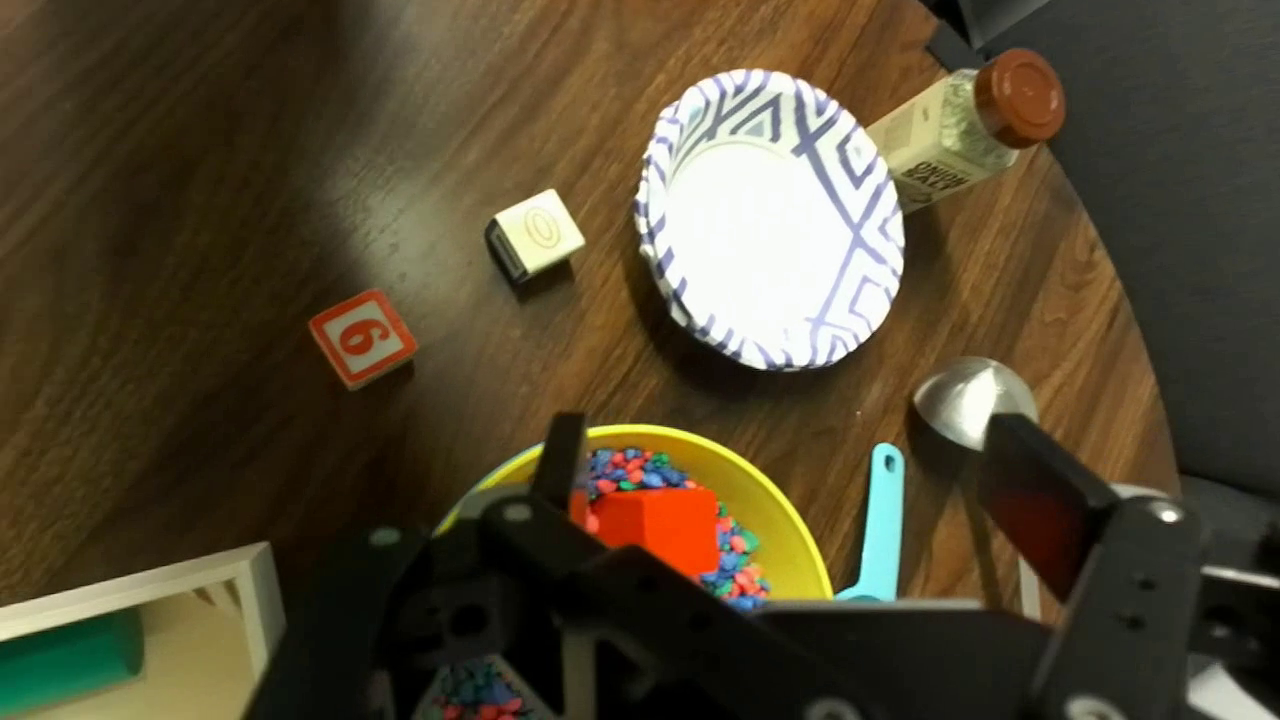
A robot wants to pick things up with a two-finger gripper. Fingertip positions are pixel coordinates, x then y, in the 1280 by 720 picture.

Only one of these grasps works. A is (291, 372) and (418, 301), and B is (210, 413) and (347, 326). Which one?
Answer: A

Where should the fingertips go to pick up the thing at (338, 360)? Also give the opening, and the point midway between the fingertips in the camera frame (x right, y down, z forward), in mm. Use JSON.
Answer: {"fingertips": [[304, 376], [419, 315]], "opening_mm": 52, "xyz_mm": [-119, -8, 309]}

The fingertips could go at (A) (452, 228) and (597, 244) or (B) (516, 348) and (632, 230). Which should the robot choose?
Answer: A

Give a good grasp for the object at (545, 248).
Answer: [[466, 199], [586, 287]]

